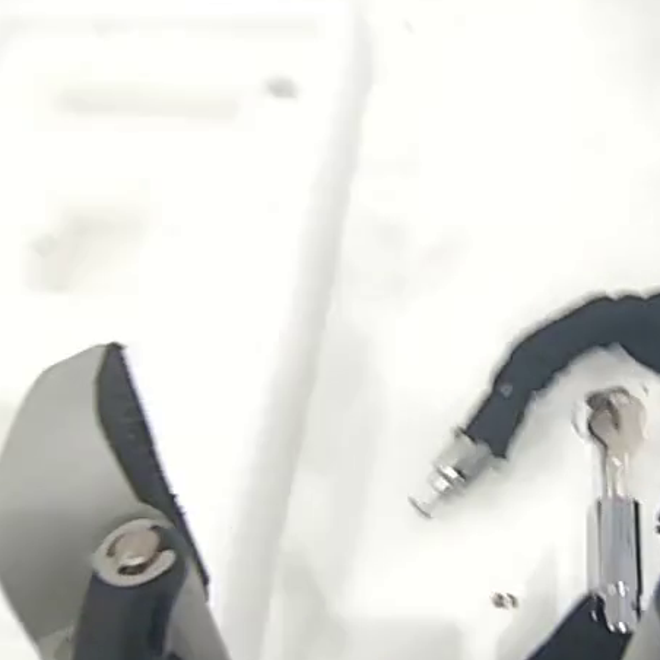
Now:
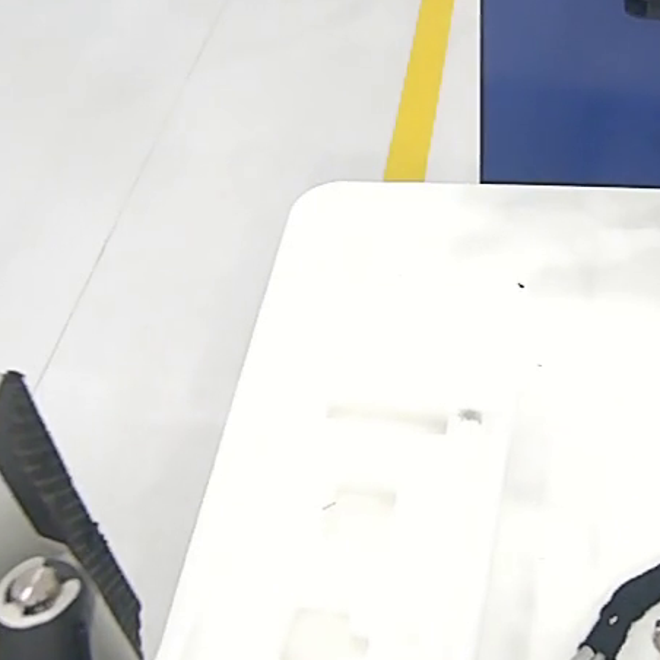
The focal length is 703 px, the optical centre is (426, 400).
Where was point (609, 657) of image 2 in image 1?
[498, 450]
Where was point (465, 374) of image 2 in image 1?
[276, 31]
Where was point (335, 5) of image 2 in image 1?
out of view
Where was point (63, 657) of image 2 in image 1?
on the gripper
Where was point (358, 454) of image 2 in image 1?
[101, 164]
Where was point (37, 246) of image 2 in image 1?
out of view
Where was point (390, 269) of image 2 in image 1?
out of view
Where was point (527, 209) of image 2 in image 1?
out of view
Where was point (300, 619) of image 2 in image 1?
out of view
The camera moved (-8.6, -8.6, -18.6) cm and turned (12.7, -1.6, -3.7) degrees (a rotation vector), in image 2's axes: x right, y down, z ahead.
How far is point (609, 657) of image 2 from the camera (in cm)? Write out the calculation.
In image 1: (498, 450)
Lens distortion: small
Corrected for the turn = (498, 450) rotated by (-12.7, 1.6, 3.7) degrees = (513, 618)
Disparity in x = 513 - 609 = -96 px
Pixels from centre = 513 - 426 = 87 px
Depth = (focal length * move right - pixels from centre * move ahead) / disparity = (703 * (-8.6) - 87 * (-18.6)) / (-96) = (-6045.8 - (-1618.2)) / (-96) = -4427.6 / (-96) = 46.1 cm
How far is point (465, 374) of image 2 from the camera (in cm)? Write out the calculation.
In image 1: (276, 31)
Lens distortion: too large to triangulate
Depth ≈ 56.3 cm
